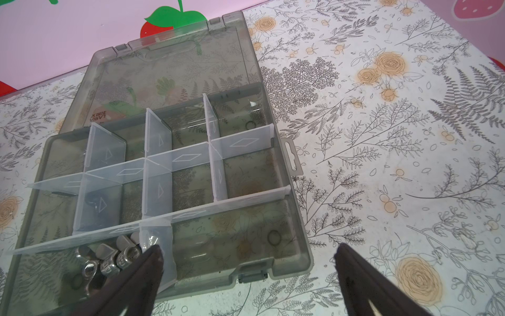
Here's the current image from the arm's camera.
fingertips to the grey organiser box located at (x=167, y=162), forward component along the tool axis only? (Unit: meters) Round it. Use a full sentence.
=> Moving straight along its axis, the tool tip reaches the level of the grey organiser box after 0.13 metres.
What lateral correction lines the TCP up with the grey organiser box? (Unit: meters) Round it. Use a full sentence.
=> Laterally, the grey organiser box lies away from the gripper tips by 0.10 metres to the left.
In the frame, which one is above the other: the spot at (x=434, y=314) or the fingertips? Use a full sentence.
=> The fingertips appear above the spot at (x=434, y=314) in the frame.
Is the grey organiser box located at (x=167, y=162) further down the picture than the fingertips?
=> No.
